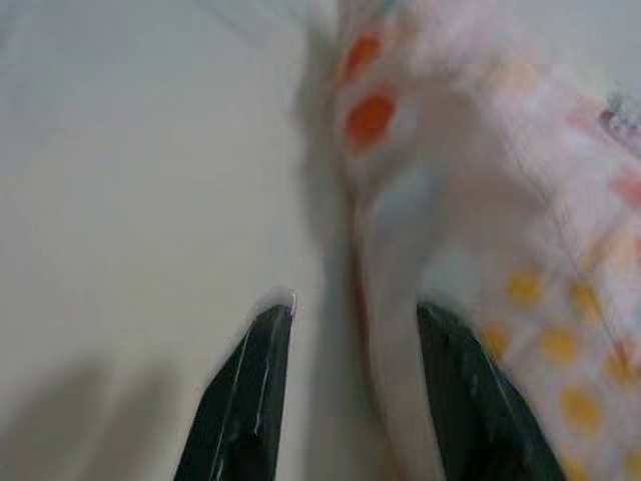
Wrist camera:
The surface at <30, 430> — depth? Measure in cm. Number only.
16
The surface at <316, 417> — depth? Measure in cm. Number only.
22
The surface at <514, 150> — depth? Measure in cm. Number only.
21
